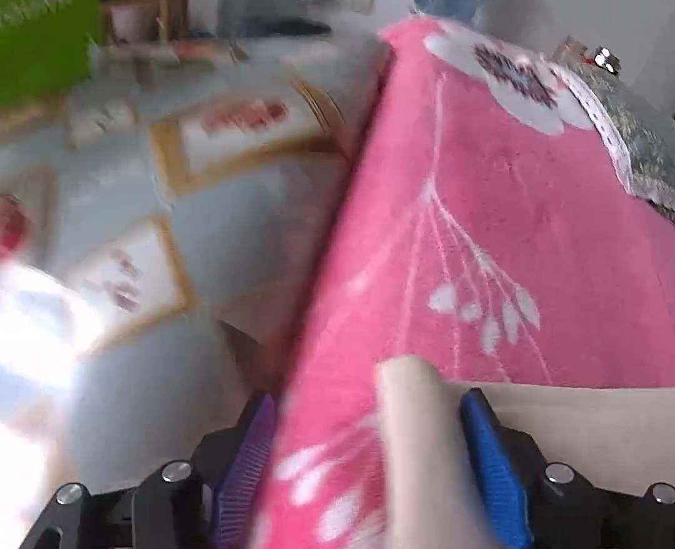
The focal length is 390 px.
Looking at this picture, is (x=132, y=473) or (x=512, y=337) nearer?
(x=132, y=473)

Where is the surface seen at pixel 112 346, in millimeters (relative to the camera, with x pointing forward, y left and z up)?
(135, 90, -26)

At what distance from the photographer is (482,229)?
0.195 metres

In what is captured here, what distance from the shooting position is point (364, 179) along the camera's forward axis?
21.4cm

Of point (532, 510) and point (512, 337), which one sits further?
point (512, 337)

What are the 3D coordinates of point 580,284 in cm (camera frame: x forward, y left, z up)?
(19.3, -13.9, -0.3)

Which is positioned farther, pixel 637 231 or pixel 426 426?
pixel 637 231

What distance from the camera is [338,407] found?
132 millimetres

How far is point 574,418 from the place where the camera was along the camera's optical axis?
119mm

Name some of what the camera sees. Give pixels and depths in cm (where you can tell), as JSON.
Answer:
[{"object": "grey patterned pillow", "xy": [666, 159], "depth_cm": 32.7}, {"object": "beige garment", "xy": [640, 446], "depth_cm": 11.0}, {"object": "green bag", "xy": [9, 9]}, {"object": "pink blanket", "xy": [485, 209], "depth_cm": 20.6}]

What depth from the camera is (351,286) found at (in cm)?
16.5

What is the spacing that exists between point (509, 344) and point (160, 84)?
348 millimetres

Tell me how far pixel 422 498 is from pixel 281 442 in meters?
0.056

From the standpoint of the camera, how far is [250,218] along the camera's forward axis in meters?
0.187

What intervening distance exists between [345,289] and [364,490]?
0.082 m

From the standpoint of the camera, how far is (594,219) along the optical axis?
244mm

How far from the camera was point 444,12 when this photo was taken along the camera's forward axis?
4.407 ft

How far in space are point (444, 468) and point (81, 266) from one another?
0.179m
